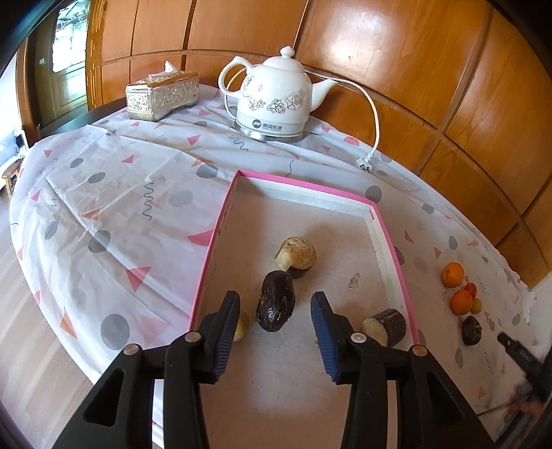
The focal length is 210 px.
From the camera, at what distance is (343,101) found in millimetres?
397

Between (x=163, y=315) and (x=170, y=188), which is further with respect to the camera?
(x=170, y=188)

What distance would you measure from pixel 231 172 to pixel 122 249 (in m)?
0.178

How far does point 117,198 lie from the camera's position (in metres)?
0.213

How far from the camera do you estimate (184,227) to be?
209 mm

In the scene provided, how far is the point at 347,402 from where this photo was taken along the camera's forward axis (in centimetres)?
12.8

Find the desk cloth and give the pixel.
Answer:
(114, 207)

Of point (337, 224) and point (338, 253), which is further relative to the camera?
point (337, 224)

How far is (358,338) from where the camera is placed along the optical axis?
2.86 inches

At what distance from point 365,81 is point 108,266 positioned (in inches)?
21.87

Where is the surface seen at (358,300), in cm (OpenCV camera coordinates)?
(8.4, 6.0, 19.4)

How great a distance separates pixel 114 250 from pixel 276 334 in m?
0.176

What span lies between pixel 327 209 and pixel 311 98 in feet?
0.796

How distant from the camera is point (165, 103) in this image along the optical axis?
0.368 meters

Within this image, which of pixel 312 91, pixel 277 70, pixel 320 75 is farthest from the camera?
pixel 320 75

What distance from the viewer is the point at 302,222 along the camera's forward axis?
0.807ft

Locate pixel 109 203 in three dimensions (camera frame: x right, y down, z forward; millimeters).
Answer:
(-207, -47, 204)

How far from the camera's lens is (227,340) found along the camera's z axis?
8.2 cm
